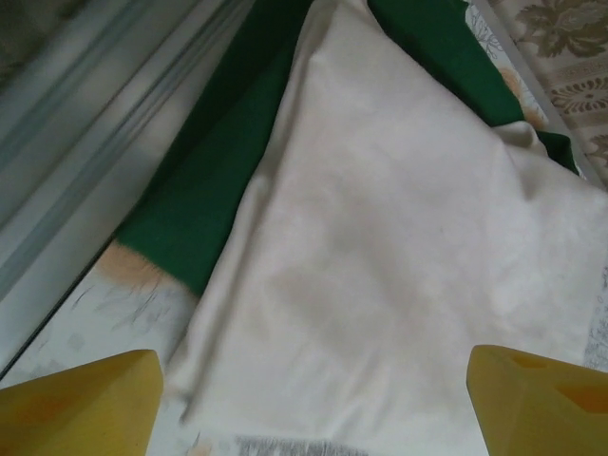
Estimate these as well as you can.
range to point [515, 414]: 7 cm
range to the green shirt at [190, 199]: 16 cm
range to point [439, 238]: 20 cm
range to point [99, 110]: 18 cm
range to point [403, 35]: 20 cm
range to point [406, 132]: 18 cm
